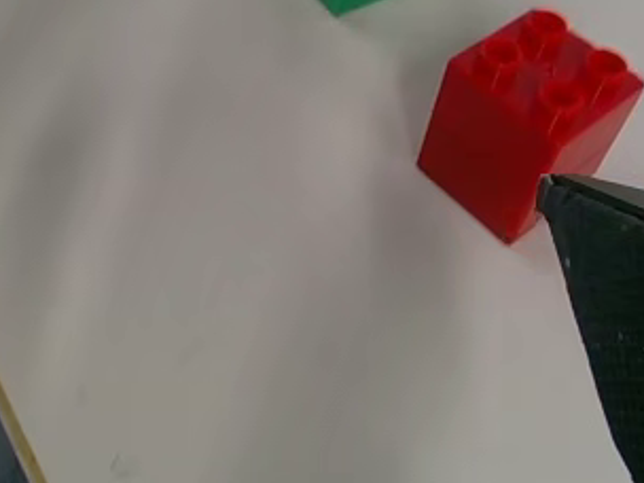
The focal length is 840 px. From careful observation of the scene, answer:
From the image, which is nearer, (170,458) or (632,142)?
(170,458)

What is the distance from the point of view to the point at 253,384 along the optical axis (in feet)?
0.575

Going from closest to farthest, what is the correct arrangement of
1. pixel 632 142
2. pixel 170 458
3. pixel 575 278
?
pixel 575 278
pixel 170 458
pixel 632 142

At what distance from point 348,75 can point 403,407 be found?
0.306 feet

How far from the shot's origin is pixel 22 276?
182mm

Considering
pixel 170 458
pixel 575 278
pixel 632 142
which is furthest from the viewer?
pixel 632 142

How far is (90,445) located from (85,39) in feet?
0.376

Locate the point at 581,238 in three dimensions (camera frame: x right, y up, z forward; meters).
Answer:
(0.029, 0.001, 0.100)

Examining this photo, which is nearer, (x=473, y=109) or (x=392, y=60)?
(x=473, y=109)

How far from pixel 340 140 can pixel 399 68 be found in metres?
0.032

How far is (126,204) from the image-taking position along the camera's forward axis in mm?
195

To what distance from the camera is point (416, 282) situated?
19.2 cm

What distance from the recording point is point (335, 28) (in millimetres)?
236

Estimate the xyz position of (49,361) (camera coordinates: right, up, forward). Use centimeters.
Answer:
(-5.7, -2.5, 17.3)

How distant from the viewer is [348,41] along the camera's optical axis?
23.3cm

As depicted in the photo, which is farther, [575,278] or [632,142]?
[632,142]

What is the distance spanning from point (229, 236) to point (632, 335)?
117 mm

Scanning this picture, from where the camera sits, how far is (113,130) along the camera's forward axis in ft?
0.680

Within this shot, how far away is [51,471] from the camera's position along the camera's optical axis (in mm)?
161

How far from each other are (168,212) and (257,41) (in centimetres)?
6.3

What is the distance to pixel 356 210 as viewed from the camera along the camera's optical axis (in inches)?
7.94

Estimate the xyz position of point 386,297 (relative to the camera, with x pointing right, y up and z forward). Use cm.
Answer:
(1.3, -1.2, 18.9)

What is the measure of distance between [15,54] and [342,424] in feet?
0.431
